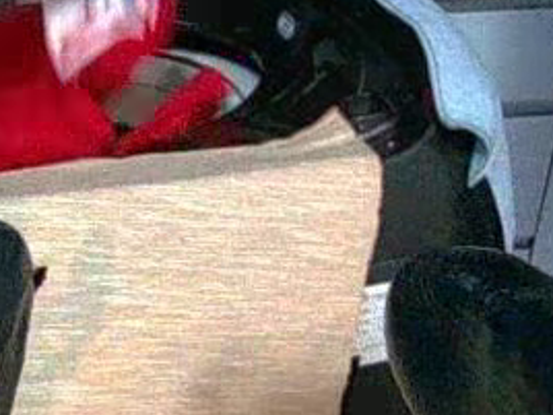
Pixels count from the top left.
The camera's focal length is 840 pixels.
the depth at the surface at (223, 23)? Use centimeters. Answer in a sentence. The z-distance from the camera to the surface at (223, 23) is 64.0 cm.
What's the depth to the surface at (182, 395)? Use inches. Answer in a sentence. From where the picture was taken, the surface at (182, 395) is about 15.1 in away.
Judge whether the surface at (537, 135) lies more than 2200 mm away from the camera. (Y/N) N
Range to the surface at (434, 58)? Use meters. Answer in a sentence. Looking through the camera, the surface at (434, 58) is about 0.421 m away.
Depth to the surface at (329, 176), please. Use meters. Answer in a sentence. The camera sees the surface at (329, 176) at a depth of 0.378 m.
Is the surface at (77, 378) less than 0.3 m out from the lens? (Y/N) N
